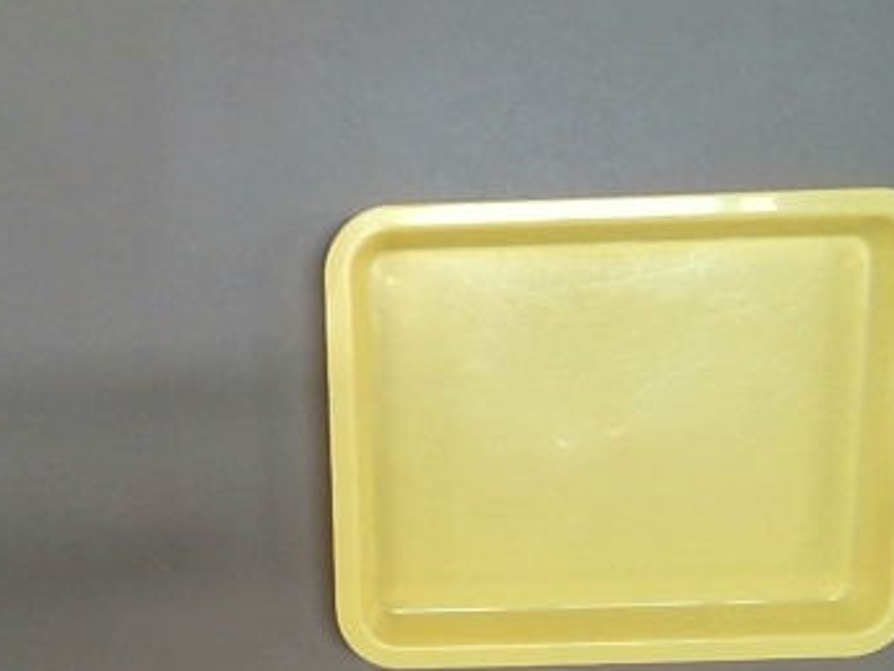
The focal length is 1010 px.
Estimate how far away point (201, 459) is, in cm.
59.5
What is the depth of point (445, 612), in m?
0.606
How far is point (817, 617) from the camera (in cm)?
58.9
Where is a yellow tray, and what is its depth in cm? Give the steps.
Position in the image: (630, 422)
Opposite edges: (631, 199), (646, 660)
Size in pixels = sqrt((646 - 631)^2 + (660 - 199)^2) = 461 px
Physical size ≈ 26.0 cm
Distance from the camera = focal length * physical size / size in pixels = 1010 * 26.0 / 461 = 57.0 cm
